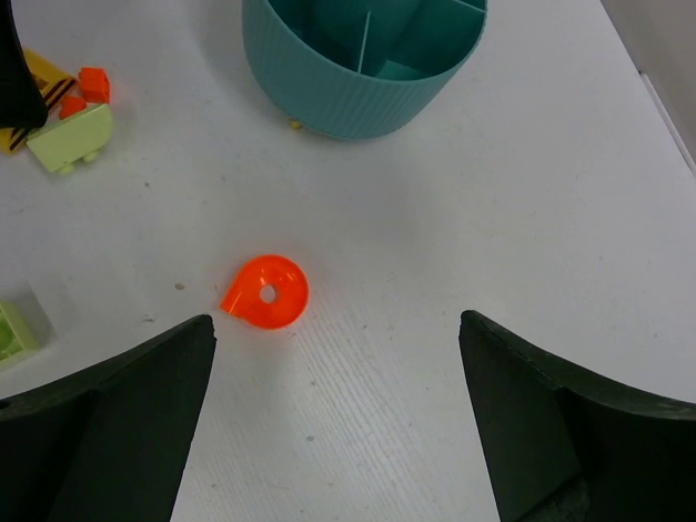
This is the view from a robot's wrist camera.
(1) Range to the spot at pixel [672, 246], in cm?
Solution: Somewhere near 41.5 cm.
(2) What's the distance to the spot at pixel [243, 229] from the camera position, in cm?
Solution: Maybe 29.9 cm.
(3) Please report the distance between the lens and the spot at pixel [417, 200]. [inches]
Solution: About 13.5 in.
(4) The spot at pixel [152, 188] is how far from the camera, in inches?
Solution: Depth: 11.3 in.
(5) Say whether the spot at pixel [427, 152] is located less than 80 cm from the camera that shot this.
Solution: Yes
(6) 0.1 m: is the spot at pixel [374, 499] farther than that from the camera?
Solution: Yes
